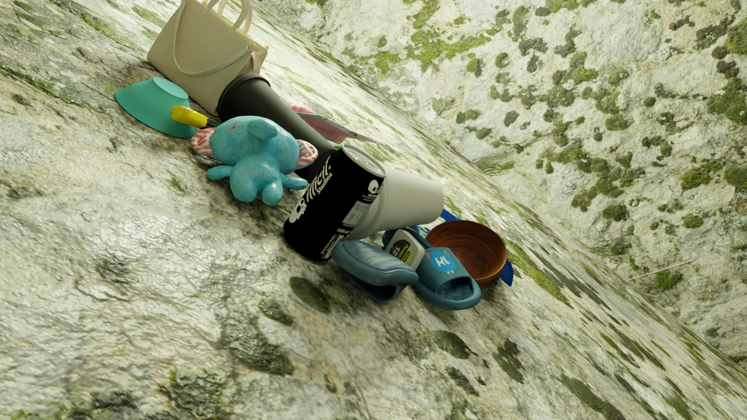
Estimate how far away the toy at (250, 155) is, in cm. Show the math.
Edges: (198, 150), (315, 150)
Real span parallel to the image plane: about 16.4 cm
Span in the image = 315 - 198 = 117 px
Focal length: about 540 px
Distance = focal length * real span / span in the image = 540 * 16.4 / 117 = 75.7 cm
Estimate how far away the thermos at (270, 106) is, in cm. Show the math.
Edges: (225, 87), (326, 160)
Real span parallel to the image plane: about 20.9 cm
Span in the image = sqrt((326 - 225)^2 + (160 - 87)^2) = 125 px
Distance = focal length * real span / span in the image = 540 * 20.9 / 125 = 90.3 cm
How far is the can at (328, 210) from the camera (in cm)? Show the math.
Edges: (368, 154), (298, 253)
Real span parallel to the image plane: about 16.0 cm
Span in the image = sqrt((368 - 298)^2 + (253 - 154)^2) = 121 px
Distance = focal length * real span / span in the image = 540 * 16.0 / 121 = 71.4 cm
